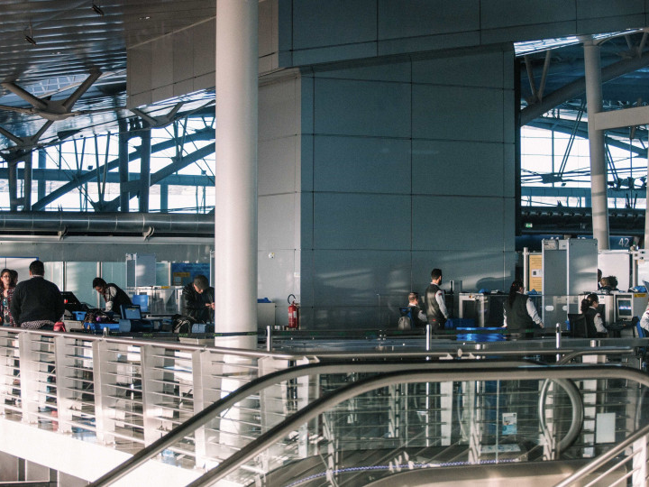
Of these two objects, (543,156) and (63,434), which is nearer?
(63,434)

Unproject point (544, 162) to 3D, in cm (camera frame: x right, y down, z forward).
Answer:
(1350, -494, 5536)

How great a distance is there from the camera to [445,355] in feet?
28.0

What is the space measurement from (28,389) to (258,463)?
13.5ft

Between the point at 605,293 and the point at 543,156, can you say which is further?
the point at 543,156

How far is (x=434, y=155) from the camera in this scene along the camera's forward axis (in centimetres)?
1700

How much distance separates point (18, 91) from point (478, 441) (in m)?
19.0

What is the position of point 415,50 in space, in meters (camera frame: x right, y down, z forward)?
(1.59, -3.38, 15.92)

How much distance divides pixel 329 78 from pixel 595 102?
1284cm

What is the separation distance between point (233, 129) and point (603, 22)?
28.8ft

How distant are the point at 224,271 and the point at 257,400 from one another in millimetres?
2017

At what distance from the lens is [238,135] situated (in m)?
10.3

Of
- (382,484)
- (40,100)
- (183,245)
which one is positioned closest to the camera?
(382,484)

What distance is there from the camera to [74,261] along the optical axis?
30794mm

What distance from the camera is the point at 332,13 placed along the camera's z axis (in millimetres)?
15618

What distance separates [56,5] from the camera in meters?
15.1

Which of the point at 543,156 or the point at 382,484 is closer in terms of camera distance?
the point at 382,484

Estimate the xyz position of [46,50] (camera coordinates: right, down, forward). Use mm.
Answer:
(-5818, -4047, 19154)

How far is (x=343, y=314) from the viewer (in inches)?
644

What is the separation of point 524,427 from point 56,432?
466 centimetres

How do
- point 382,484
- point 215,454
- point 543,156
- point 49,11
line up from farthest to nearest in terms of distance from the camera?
point 543,156 → point 49,11 → point 215,454 → point 382,484

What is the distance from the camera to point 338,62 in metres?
16.0

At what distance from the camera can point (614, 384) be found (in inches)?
454
